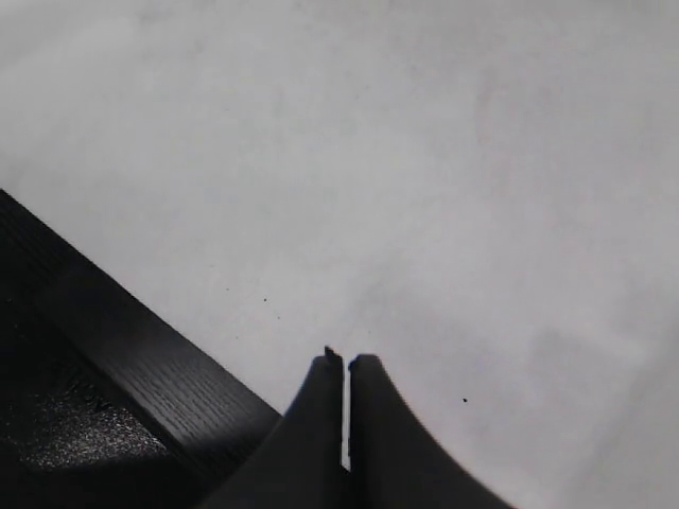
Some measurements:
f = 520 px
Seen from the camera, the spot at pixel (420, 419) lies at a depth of 298 millimeters.
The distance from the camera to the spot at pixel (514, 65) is 349 millimeters.
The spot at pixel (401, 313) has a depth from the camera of 315 millimeters.
